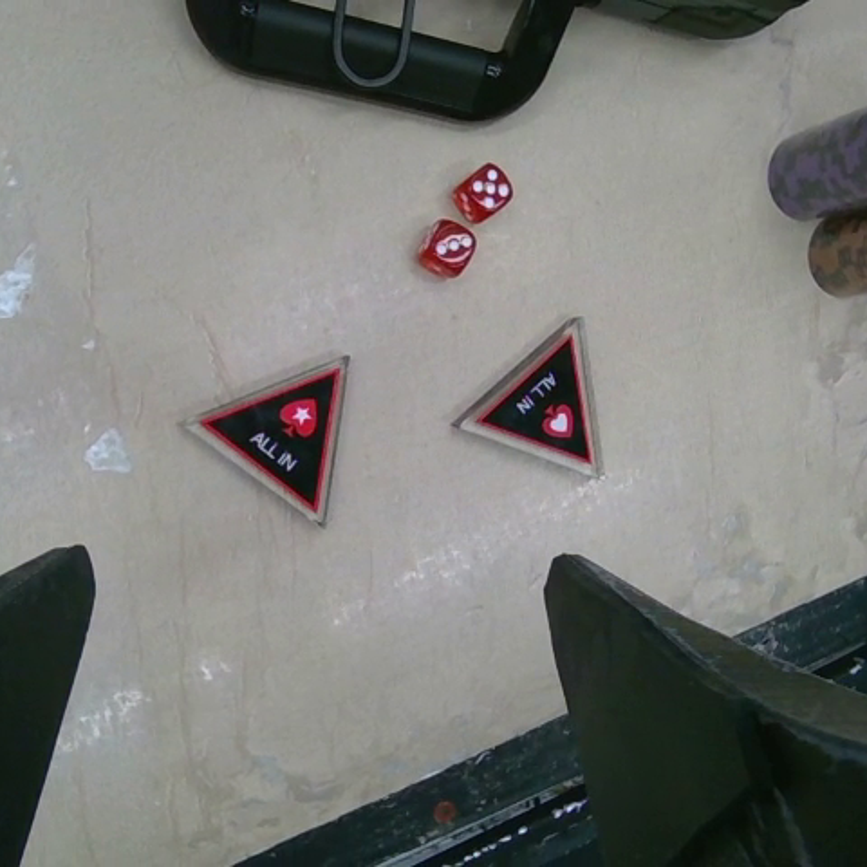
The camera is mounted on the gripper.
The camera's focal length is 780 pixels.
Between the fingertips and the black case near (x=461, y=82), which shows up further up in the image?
the black case near (x=461, y=82)
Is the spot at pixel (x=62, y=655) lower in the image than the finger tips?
yes
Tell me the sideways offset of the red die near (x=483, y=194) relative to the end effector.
right by 5.7 centimetres
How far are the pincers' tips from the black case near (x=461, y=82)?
about 22.3 centimetres
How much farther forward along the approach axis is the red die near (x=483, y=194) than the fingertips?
about 19.5 centimetres
